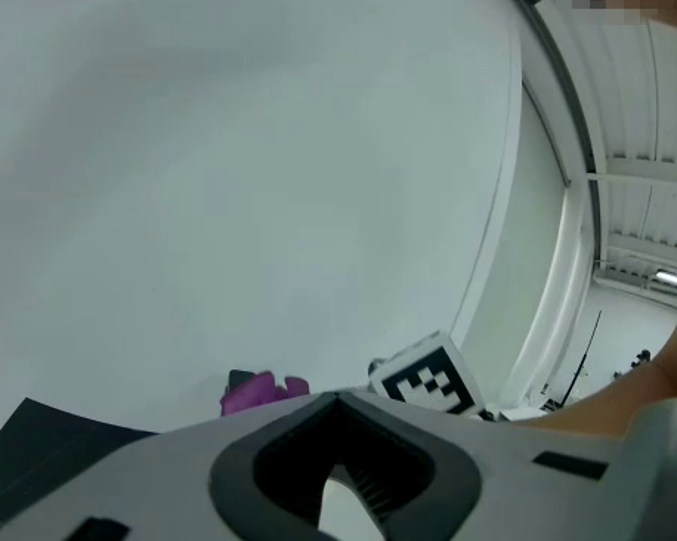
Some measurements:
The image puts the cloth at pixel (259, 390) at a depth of 0.198 metres.
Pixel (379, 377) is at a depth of 0.143 metres.
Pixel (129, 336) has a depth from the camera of 0.243 metres.
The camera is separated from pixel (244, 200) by 0.294 metres.
